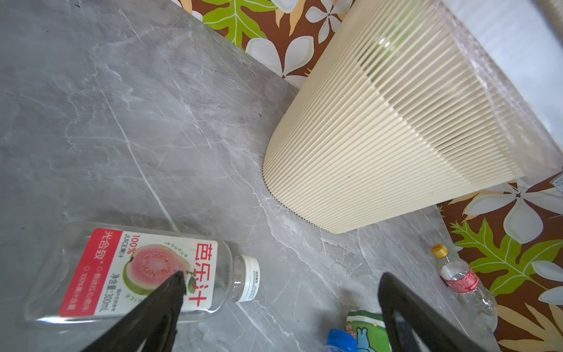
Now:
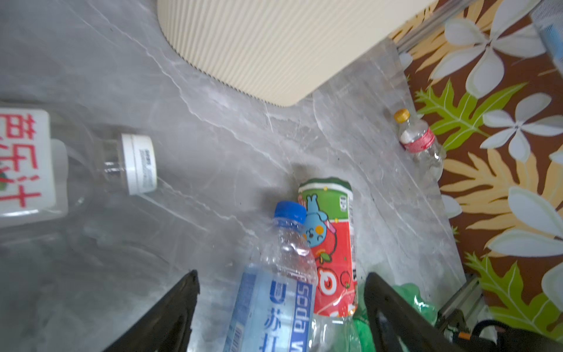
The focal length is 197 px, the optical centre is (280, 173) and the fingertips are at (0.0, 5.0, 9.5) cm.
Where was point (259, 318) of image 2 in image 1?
out of view
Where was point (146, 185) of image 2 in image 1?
[249, 297]
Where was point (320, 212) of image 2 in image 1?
[370, 349]
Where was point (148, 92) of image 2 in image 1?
[250, 218]
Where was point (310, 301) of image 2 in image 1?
out of view
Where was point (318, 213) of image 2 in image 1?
[368, 349]
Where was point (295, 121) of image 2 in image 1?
[343, 247]
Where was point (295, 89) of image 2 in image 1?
[348, 226]
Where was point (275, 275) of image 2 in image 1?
out of view
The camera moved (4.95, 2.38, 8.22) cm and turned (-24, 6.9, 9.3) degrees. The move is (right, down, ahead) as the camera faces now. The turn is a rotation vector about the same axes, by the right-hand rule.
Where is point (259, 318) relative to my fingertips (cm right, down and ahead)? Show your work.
Match in image 1: out of view, so can't triangulate
Depth ≈ 13.9 cm
Right of the camera ≈ -1.5 cm
Down from the camera ≈ 9.6 cm
From the fingertips = (right, down, depth) - fingertips = (-1.5, 9.6, 13.9) - (0.0, 5.0, 9.5) = (-1.5, 4.6, 4.4) cm
Between the fingers? no
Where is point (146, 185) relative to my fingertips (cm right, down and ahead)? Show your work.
Match in image 1: (249, 297)
Lens distortion: small
Corrected for the turn = (249, 297) rotated by (24, -6.9, -9.3) degrees = (242, 207)
Disparity in x = 242 - 146 = 96 px
Pixels from centre = 242 - 280 = -38 px
Depth = (focal length × move right - pixels from centre × move ahead) / disparity = (197 × 4.95 - (-38) × 8.22) / 96 = (975.15 - (-312.36)) / 96 = 1287.51 / 96 = 13.4 cm
Right of the camera = (x - centre x) × depth / focal length = (146 - 280) × 13.4 / 197 = -9.1 cm
Down from the camera = (y - centre y) × depth / focal length = (185 - 173) × 13.4 / 197 = 0.8 cm
From the fingertips = (right, down, depth) - fingertips = (-9.1, 0.8, 13.4) - (0.0, 5.0, 9.5) = (-9.1, -4.2, 3.9) cm
Between the fingers? no
